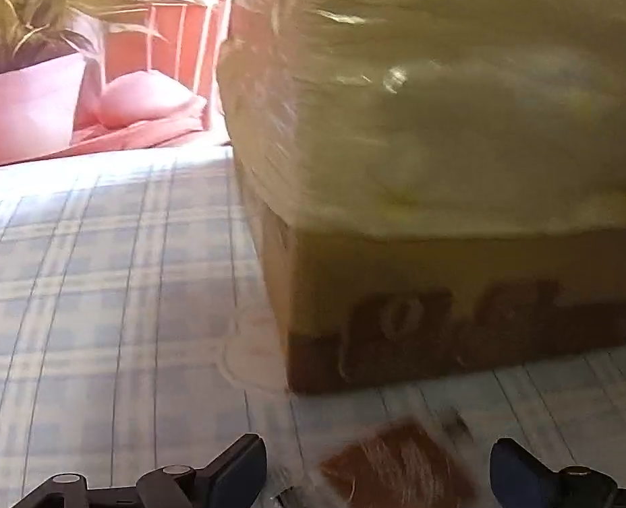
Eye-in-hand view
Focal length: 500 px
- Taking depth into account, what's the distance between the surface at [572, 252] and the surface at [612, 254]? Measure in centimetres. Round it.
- ~2 centimetres
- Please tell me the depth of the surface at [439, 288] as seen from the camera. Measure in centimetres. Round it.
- ~15 centimetres
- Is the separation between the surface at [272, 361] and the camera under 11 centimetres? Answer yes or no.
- no
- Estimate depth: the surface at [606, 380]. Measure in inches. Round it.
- ~8 inches
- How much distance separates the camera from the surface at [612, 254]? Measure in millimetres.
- ~159 millimetres
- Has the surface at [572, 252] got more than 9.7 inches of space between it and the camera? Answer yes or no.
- no
